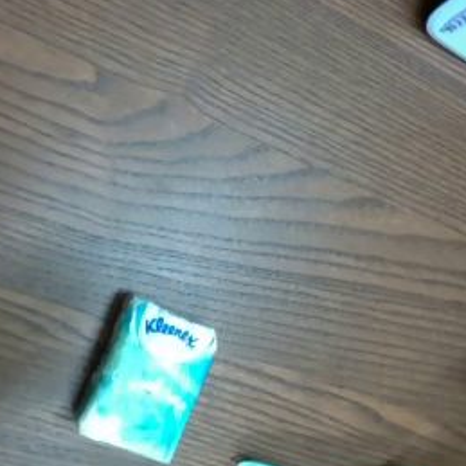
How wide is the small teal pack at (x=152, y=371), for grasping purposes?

5.2 centimetres

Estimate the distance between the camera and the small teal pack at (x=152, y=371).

29.6 centimetres

